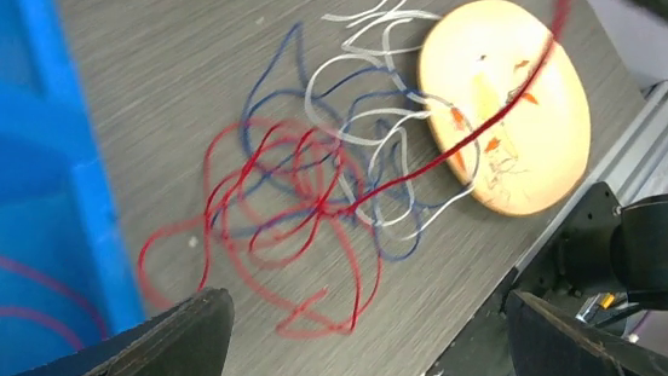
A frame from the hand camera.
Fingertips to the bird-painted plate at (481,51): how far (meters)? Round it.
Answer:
0.36m
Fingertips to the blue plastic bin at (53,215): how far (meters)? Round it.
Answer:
0.22m
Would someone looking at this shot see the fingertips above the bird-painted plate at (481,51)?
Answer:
no
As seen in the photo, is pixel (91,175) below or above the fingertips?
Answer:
above
